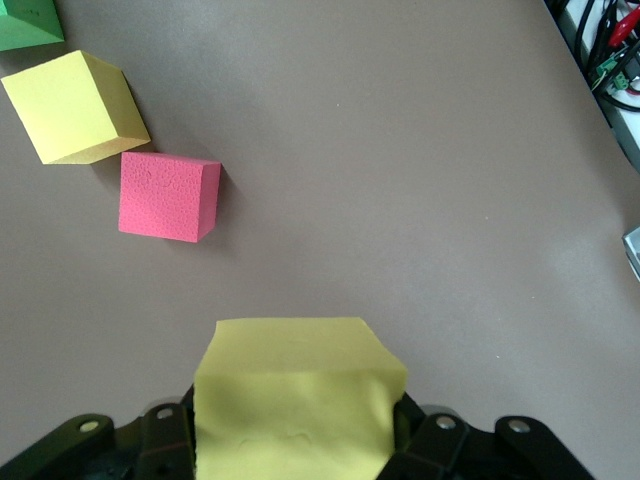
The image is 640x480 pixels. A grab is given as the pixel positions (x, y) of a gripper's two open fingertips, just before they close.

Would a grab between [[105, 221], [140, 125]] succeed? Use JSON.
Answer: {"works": false, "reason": "slips"}

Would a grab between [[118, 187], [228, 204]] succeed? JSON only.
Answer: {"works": true}

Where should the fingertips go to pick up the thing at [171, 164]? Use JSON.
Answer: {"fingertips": [[159, 241], [189, 144]]}

